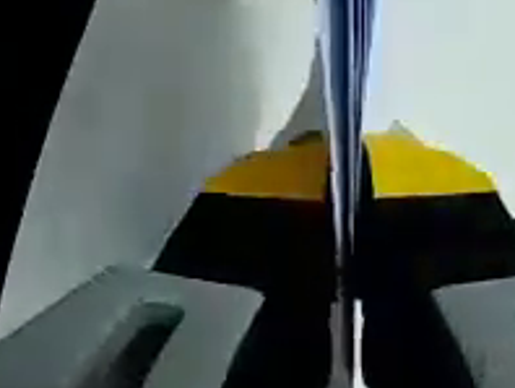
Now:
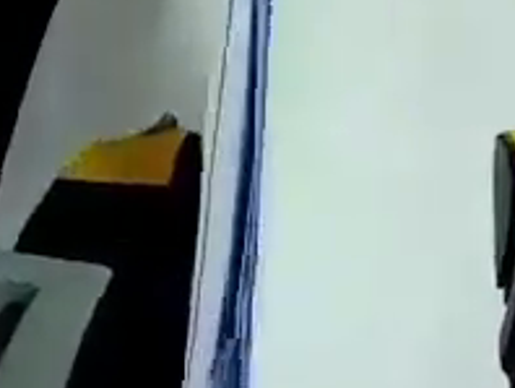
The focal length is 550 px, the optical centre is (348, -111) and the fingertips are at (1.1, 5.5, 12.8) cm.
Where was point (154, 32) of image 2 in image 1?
[222, 0]
